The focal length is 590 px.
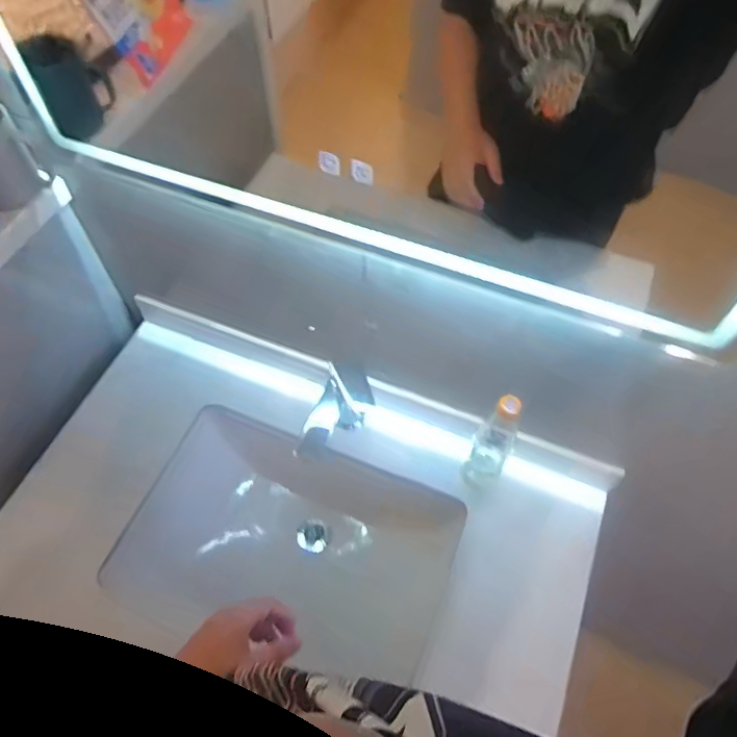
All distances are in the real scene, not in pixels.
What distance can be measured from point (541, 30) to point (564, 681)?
2.744ft

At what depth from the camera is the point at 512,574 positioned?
2.605 feet

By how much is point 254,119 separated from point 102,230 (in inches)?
16.78

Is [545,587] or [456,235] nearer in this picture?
[545,587]

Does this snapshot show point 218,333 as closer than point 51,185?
No

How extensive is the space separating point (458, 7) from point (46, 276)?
2.456 feet

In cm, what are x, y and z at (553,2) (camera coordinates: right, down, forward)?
(23.6, -46.8, 74.9)

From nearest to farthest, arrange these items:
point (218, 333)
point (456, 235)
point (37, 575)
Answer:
point (37, 575)
point (218, 333)
point (456, 235)

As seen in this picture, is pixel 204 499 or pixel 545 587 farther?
pixel 204 499

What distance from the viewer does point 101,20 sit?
0.788 meters

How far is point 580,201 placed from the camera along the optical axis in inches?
40.56

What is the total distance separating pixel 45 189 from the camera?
745mm

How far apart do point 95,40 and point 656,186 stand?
2.985 ft

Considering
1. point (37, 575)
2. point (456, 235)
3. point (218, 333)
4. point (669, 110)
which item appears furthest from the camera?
point (456, 235)

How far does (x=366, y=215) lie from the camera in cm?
122.2

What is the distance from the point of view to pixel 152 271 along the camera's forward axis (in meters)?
0.984

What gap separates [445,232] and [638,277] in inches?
15.07

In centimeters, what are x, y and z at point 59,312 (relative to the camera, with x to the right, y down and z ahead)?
(-46.9, -8.5, 89.0)

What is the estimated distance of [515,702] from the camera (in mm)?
710

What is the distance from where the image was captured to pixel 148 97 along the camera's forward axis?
0.855m

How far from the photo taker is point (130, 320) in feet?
3.242

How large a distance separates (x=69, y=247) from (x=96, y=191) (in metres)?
0.092

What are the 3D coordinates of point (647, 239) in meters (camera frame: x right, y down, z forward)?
(0.483, -0.222, 1.012)
